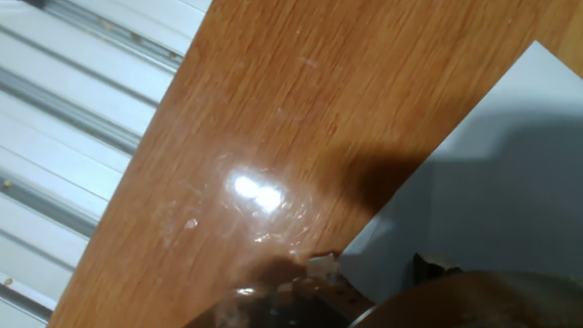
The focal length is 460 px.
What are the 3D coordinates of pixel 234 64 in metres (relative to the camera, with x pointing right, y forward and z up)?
(-0.028, 0.228, 0.049)

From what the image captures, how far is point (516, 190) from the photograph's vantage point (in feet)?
0.72

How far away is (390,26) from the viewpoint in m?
0.23

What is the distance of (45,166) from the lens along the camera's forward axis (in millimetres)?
229

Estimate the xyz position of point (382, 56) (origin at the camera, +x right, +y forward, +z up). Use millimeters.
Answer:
(45, 226, 53)

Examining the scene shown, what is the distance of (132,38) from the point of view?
0.760ft

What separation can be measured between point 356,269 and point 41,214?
156mm

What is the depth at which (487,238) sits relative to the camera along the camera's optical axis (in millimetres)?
220

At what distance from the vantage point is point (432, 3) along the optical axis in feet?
0.74

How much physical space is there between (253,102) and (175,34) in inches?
2.07

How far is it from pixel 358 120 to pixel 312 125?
23 mm

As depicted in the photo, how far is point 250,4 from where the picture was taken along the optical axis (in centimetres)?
23.0

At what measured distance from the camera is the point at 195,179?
22.5cm

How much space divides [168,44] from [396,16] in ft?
0.37

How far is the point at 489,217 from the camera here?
0.723ft

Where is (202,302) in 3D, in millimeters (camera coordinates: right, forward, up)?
(-43, 222, -67)

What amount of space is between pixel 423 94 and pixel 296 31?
69 mm
